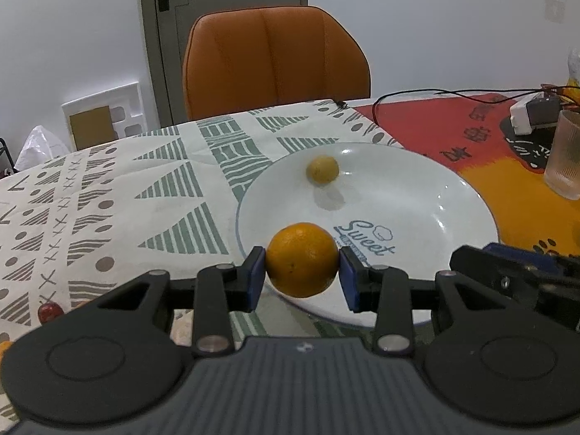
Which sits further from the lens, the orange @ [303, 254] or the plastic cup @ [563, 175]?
The plastic cup.
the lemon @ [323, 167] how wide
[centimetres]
~3.1 cm.
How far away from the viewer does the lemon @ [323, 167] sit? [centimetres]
~29.3 cm.
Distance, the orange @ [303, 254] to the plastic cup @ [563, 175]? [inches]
~15.3 in.
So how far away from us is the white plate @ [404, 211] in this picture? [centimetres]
~27.9 cm.
